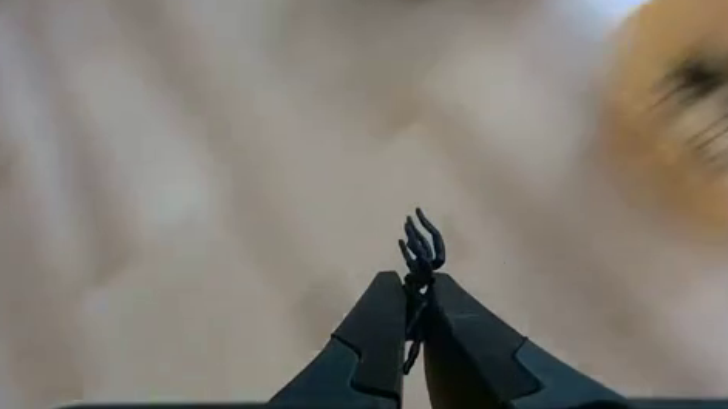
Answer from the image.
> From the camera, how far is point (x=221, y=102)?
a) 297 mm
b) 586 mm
a)
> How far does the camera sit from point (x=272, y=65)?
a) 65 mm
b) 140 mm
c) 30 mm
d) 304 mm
d)
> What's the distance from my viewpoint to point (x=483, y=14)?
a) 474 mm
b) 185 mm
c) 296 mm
c)
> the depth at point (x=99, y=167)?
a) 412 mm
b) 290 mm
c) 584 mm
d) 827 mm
b)
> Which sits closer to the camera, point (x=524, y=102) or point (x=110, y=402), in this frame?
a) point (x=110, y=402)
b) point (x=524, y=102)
a)
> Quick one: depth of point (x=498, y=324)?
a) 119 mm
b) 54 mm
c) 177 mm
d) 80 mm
d)
